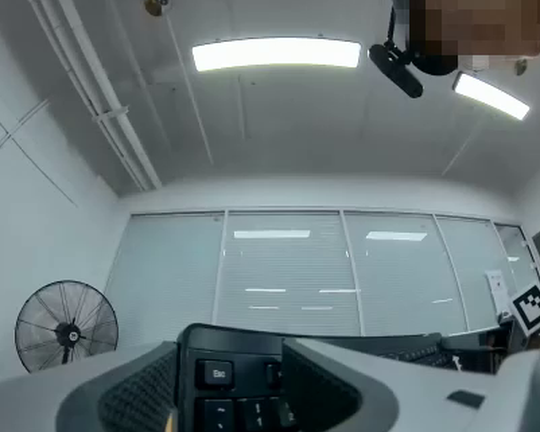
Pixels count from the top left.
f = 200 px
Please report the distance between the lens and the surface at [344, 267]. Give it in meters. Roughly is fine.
Approximately 1.10m.
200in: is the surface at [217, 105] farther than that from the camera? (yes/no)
No
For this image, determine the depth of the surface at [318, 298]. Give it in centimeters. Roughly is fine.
Estimated at 100cm.
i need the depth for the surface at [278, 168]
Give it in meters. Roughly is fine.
Depth: 1.57m.
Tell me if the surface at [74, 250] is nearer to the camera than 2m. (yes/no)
Yes
